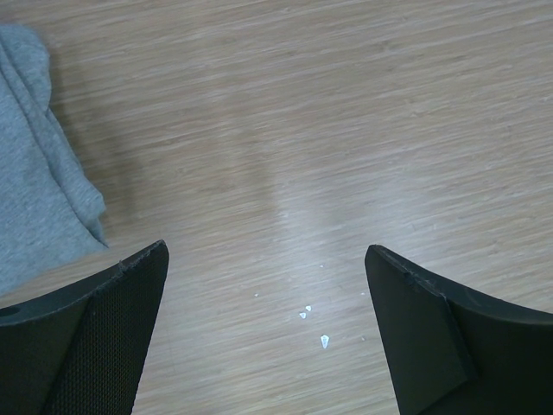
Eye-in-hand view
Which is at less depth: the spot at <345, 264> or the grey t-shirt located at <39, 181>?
The grey t-shirt located at <39, 181>.
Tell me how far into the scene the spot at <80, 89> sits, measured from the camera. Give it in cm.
35.2 centimetres.
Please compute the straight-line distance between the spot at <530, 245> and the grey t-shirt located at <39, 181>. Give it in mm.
522 millimetres.
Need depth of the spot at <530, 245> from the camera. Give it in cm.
40.8 centimetres.
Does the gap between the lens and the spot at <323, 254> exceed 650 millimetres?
Nope.
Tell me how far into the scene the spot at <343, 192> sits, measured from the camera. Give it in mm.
383 millimetres.
